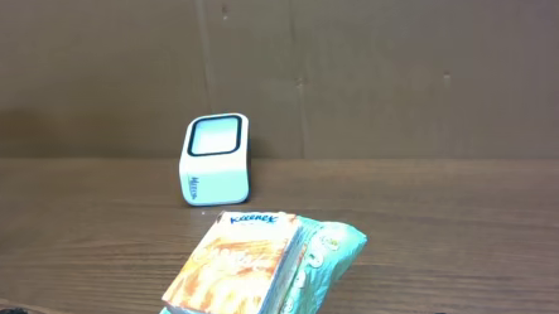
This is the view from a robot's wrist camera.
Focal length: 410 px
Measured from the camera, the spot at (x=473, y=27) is 0.534 metres away.
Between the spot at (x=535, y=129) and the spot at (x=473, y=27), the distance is 0.154 metres.
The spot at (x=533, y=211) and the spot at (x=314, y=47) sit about 0.329 metres from each other.
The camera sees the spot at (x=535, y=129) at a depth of 0.563 metres.
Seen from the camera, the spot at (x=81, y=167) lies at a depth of 0.729 metres.
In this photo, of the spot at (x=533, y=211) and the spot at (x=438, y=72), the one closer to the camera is the spot at (x=533, y=211).
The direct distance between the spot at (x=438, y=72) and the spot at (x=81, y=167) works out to 0.611 metres.
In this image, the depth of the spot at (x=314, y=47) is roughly 0.590 metres.
